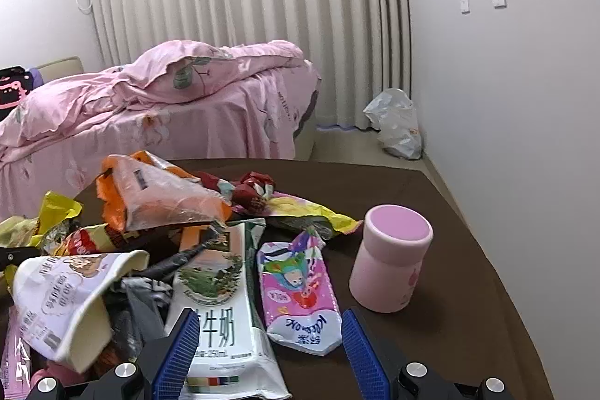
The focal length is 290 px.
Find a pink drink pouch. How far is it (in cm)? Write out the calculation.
Position in the image: (300, 297)
Edges: (262, 304), (332, 287)
Size in the image = sqrt((332 - 262)^2 + (304 - 287)^2) = 72 px
Real size: about 5.0 cm
Distance from the camera = focal length * real size / size in the image = 290 * 5.0 / 72 = 20.1 cm
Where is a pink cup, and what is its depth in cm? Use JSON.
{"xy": [390, 260], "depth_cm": 17.3}
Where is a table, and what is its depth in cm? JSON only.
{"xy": [455, 348], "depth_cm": 16.7}
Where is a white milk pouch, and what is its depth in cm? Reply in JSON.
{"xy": [223, 320], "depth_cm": 16.5}
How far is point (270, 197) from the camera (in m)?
0.306
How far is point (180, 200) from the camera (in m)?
0.176
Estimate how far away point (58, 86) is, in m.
0.553
